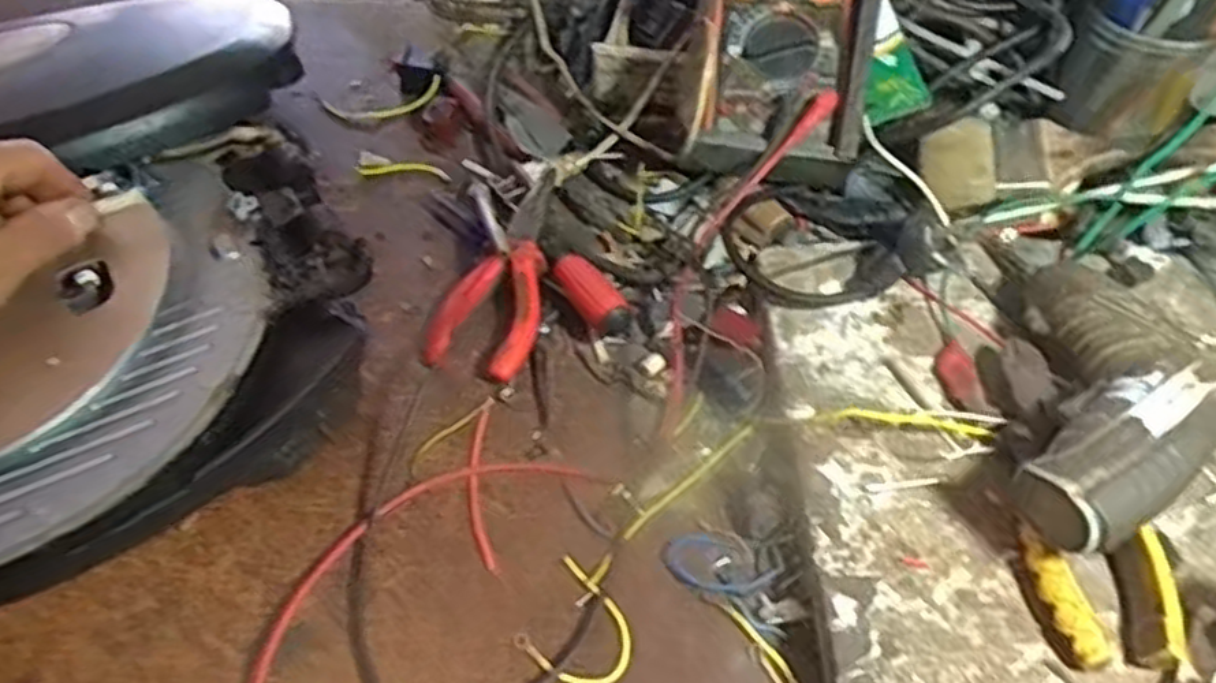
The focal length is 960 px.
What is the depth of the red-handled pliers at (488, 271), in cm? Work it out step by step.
Opposite edges: (551, 170), (435, 364)
True size across the view ≈ 12.9 cm
Apparent size = √((551 − 435)² + (364 − 170)²) = 226 px
Distance = focal length × true size ÷ apparent size = 960 × 12.9 ÷ 226 = 54.8 cm
